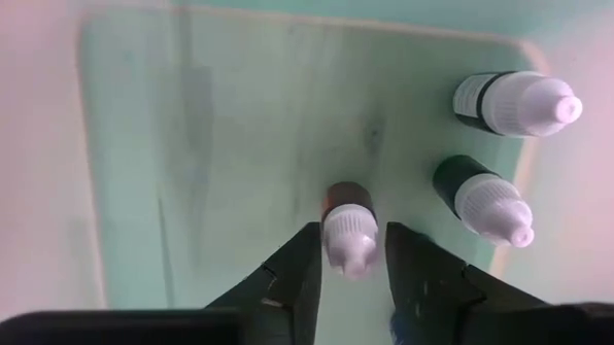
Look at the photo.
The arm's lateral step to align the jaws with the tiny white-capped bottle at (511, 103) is 36 millimeters to the right.
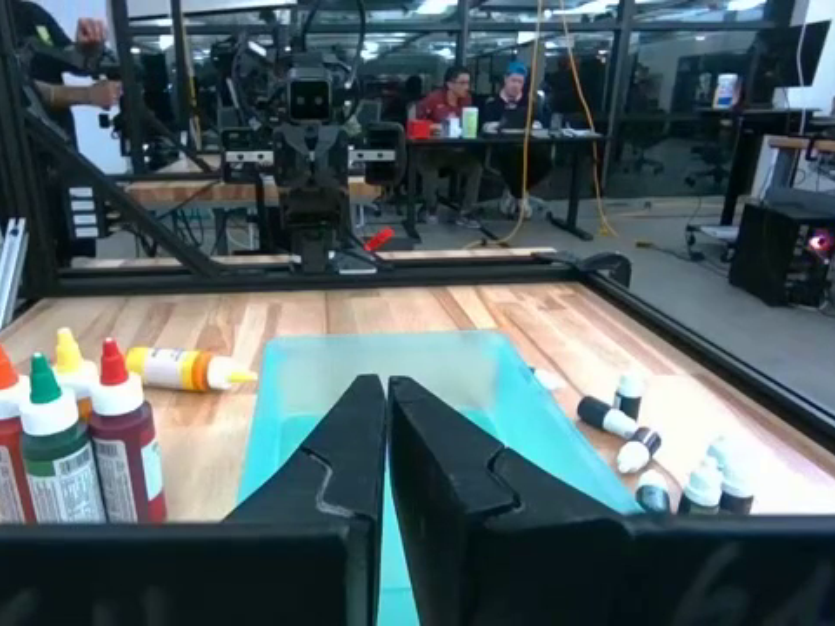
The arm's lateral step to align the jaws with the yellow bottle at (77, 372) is 162 millimeters to the left.
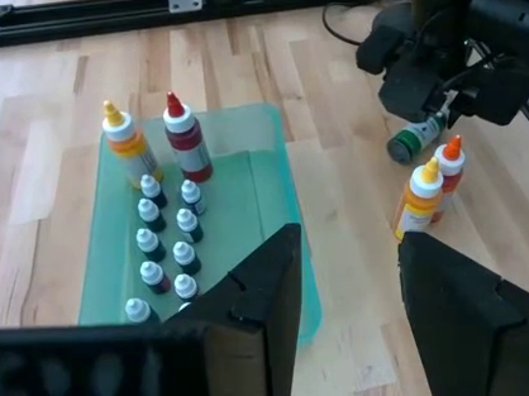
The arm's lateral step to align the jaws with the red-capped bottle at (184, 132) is 145 millimeters to the left.
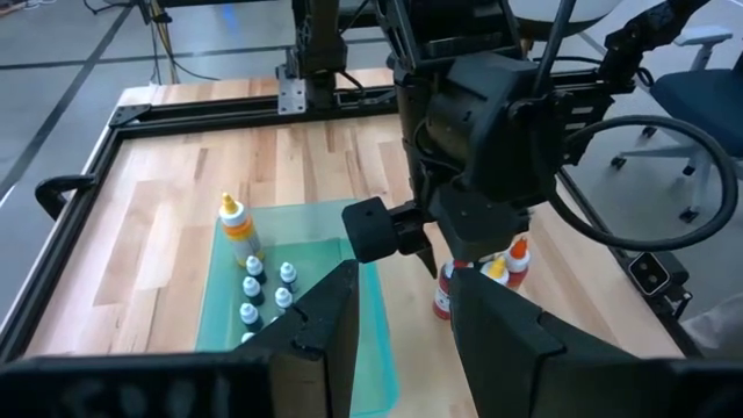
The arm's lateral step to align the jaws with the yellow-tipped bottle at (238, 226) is 168 millimeters to the left.
